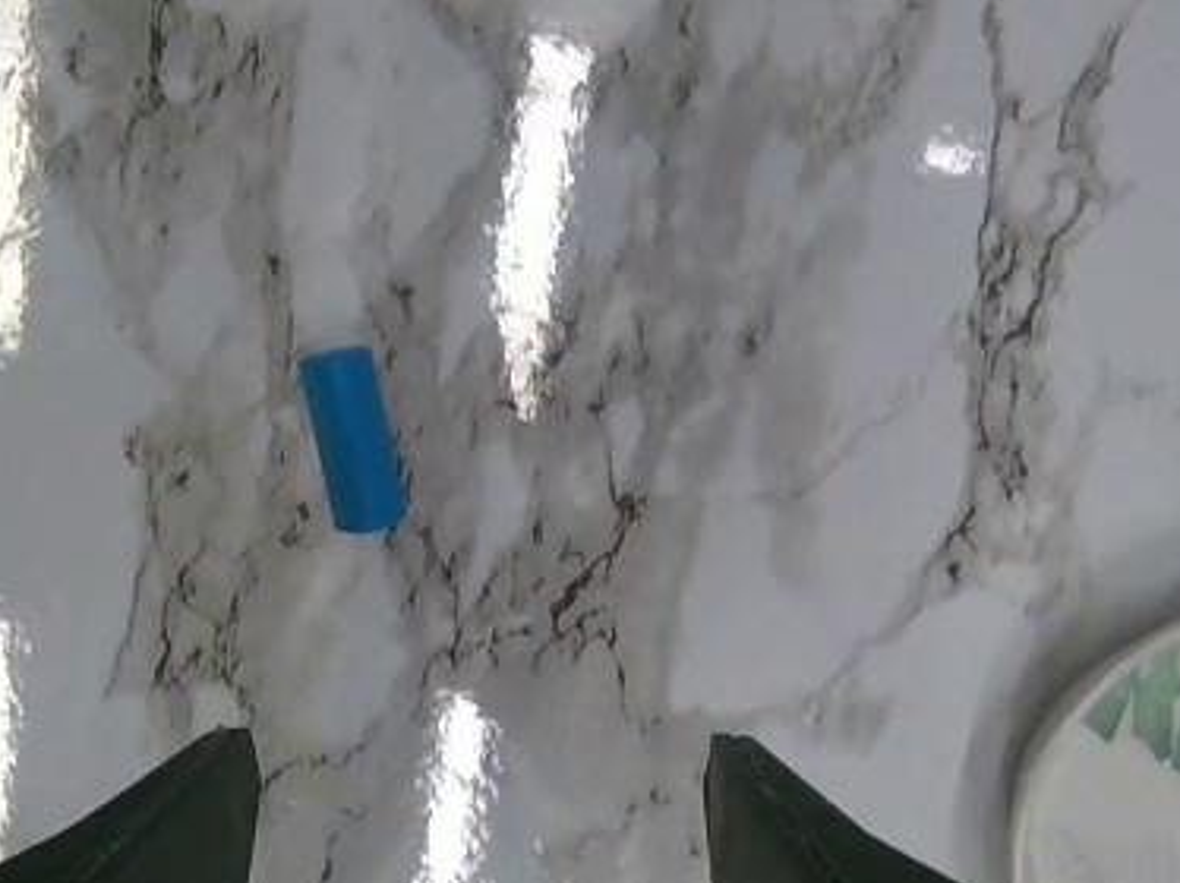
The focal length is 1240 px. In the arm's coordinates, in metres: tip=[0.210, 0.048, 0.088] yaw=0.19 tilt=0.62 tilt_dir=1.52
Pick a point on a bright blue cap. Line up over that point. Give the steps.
Bright blue cap: pixel (345, 395)
Spot straight below the gripper: (424, 602)
Offset right in the image: about -0.012 m
Offset up in the image: about 0.039 m
Image right, in the arm's axes = (cos(yaw), sin(yaw)) = (cos(0.19), sin(0.19)) = (0.982, 0.189)
Image up, in the arm's axes = (-sin(yaw), cos(yaw)) = (-0.189, 0.982)
Move = offset right * image right + offset up * image up = -0.012 * (0.982, 0.189) + 0.039 * (-0.189, 0.982) = (-0.019, 0.036) m
Goal = tip + move = (0.210, 0.048) + (-0.019, 0.036) = (0.191, 0.084) m
Distance to move = sqrt((-0.019)^2 + 0.036^2) = 0.041 m
Lined up to begin with (within 0.02 m)? 0.041 >= 0.02, so no
